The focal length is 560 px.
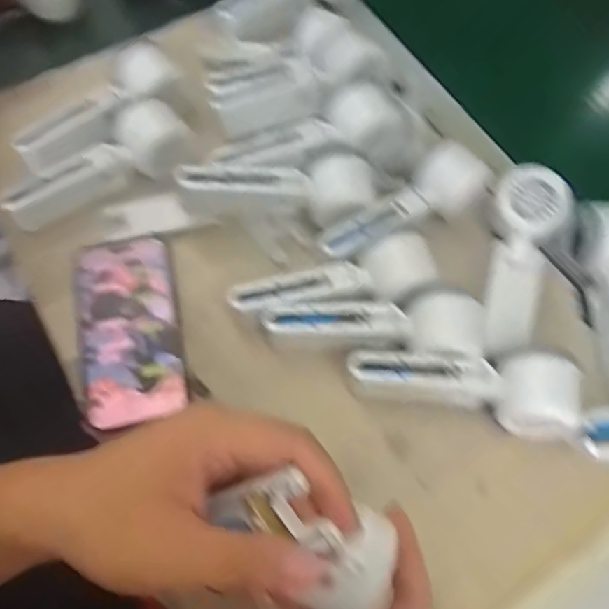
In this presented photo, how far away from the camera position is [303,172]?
0.48 meters

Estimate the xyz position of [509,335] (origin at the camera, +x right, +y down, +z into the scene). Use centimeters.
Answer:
(16.5, 2.5, 45.1)

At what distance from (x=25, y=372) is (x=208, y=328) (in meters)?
0.24

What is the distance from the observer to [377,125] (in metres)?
0.48

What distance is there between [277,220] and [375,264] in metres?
0.11

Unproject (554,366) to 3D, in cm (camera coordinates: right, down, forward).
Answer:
(17.9, 4.4, 40.2)

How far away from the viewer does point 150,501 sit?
0.779 feet

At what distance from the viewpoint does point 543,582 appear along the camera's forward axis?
0.39 metres

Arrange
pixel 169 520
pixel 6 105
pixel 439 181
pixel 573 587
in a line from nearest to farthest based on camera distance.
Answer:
pixel 169 520 → pixel 573 587 → pixel 439 181 → pixel 6 105

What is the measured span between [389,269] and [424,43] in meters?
2.14

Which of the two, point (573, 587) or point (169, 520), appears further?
point (573, 587)

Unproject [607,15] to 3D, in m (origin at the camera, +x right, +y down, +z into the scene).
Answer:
(1.264, -1.206, 2.334)

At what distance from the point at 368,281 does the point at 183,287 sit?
156mm

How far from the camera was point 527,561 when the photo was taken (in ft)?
1.30

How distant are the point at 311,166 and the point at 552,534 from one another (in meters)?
0.34

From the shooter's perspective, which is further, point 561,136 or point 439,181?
point 561,136

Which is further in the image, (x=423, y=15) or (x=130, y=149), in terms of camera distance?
(x=423, y=15)

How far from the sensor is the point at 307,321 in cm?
42.9

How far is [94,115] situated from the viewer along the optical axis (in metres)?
0.51

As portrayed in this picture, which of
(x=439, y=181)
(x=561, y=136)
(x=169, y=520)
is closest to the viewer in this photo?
(x=169, y=520)

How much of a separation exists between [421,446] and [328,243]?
6.97 inches

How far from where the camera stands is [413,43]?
2274 millimetres

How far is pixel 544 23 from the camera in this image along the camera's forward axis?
2.34m
